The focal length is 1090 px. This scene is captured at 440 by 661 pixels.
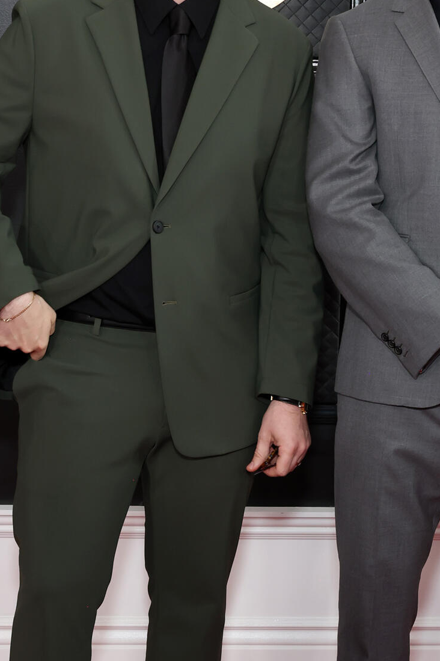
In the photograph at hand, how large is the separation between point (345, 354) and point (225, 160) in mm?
446

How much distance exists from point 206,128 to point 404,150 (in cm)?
38

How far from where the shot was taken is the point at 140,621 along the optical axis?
2.86 m

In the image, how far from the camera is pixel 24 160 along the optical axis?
285cm

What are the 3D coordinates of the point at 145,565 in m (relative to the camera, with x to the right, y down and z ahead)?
(-0.16, 0.51, 2.36)

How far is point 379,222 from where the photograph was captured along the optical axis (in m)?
2.04

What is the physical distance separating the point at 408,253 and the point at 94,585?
0.88 metres

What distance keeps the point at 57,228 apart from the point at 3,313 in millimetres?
201

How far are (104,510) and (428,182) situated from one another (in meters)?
0.88

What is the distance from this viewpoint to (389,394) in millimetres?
2050

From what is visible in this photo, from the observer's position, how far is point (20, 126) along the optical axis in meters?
2.15

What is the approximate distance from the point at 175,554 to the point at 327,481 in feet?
2.56

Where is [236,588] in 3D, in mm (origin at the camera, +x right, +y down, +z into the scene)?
(44, 688, 2885)

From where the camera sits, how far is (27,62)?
212cm

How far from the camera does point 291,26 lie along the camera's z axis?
225 cm

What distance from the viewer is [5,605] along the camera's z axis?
9.43 feet

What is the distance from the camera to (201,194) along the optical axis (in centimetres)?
211

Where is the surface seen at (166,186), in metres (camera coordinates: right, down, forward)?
(-0.10, -0.27, 2.07)
